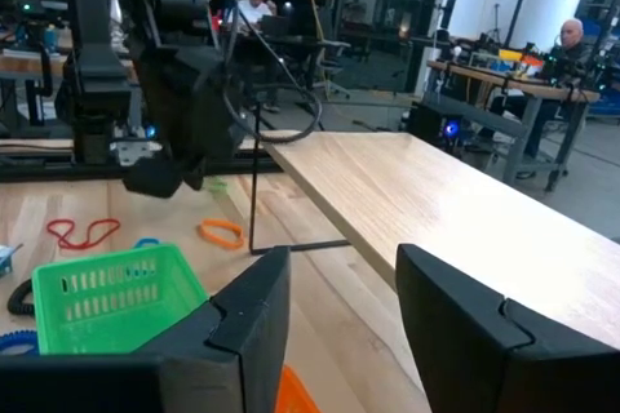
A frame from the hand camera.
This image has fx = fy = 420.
| TCP correction for the orange tray located at <296, 412> | left: 0.8 inches, then down: 6.2 inches |
| distance, fingertips to the green tray located at <113, 297> | 12.6 inches |
| the orange tray located at <296, 412> offset from the gripper tips along pointing direction | 3.9 inches |
